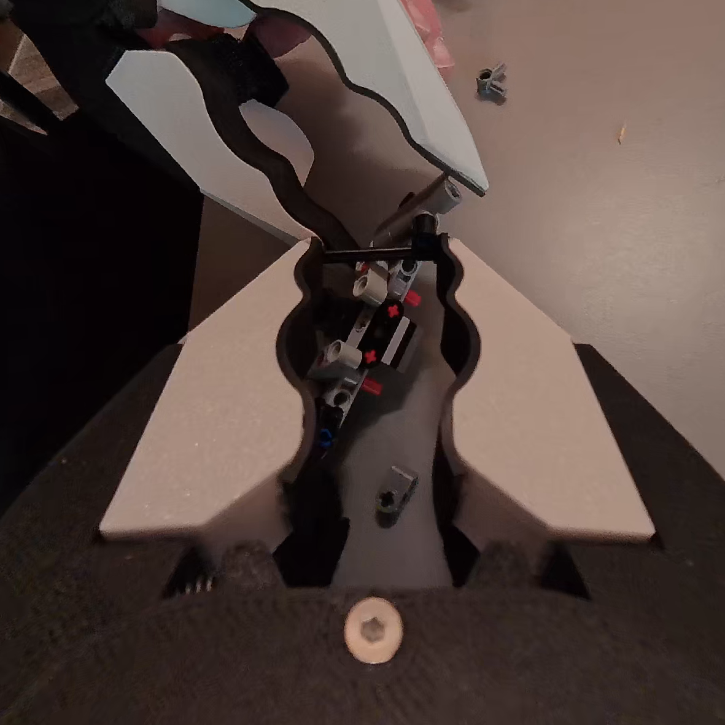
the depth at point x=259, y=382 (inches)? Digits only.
3.4
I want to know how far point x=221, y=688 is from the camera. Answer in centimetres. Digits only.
5.1
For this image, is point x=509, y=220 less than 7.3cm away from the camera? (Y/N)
N
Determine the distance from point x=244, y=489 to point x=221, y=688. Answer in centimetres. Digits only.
2.4
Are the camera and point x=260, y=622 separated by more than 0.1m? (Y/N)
N
